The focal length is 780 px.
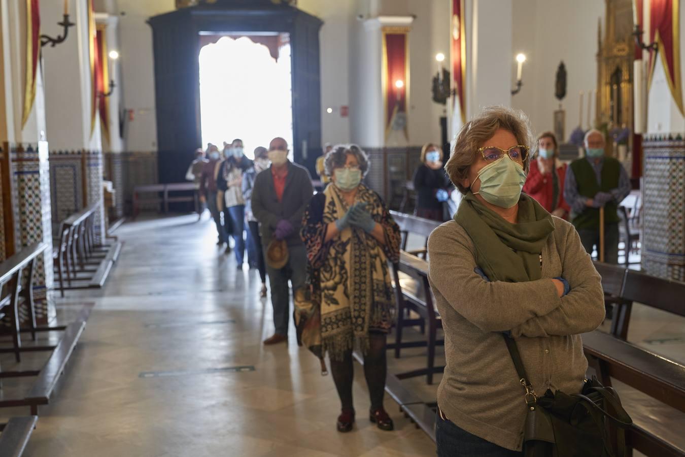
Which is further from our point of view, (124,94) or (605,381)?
(124,94)

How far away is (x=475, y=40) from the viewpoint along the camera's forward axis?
939cm

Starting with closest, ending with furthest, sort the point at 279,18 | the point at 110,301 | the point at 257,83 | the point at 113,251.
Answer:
1. the point at 110,301
2. the point at 113,251
3. the point at 279,18
4. the point at 257,83

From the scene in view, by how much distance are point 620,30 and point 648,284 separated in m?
12.5

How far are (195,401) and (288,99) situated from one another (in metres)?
15.6

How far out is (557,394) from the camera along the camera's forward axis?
2049mm

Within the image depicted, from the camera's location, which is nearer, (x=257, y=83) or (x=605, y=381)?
(x=605, y=381)

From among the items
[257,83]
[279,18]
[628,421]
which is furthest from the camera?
[257,83]

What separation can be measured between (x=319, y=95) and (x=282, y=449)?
52.9 ft

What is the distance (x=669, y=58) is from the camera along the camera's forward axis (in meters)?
8.13

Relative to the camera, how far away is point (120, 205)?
17.8 metres

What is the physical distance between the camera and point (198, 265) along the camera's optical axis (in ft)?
35.7

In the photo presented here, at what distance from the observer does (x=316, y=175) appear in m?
19.8

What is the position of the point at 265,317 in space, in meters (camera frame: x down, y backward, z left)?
(0.85, -7.52, 0.75)

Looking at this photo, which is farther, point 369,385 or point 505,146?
point 369,385

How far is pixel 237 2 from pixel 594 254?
12207 mm

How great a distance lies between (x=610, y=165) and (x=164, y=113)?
1396 centimetres

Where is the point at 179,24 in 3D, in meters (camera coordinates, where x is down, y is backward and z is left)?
(-4.85, -18.59, 3.88)

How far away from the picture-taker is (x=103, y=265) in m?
10.2

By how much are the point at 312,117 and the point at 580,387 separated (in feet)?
58.3

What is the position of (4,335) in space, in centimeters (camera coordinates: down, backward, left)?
(93, -679, 293)

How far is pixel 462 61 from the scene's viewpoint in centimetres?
988

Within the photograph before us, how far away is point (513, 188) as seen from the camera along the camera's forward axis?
2.16m
